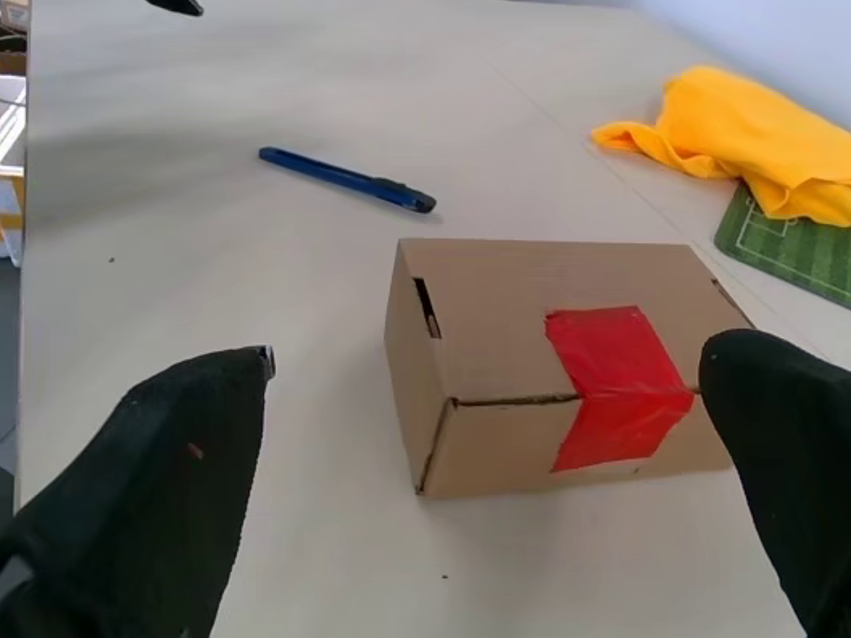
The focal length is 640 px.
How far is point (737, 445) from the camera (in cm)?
9.0
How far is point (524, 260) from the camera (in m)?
0.253
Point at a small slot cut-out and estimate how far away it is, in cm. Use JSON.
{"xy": [419, 282], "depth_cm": 23.2}
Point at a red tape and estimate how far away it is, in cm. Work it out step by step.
Pixel: (613, 355)
Edges: (614, 309), (625, 460)
Span in the image = sqrt((625 - 614)^2 + (460 - 309)^2) = 151 px
Real span: about 5.7 cm
Distance from the camera = focal length * real span / span in the image = 640 * 5.7 / 151 = 24.2 cm
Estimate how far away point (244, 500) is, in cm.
8.7
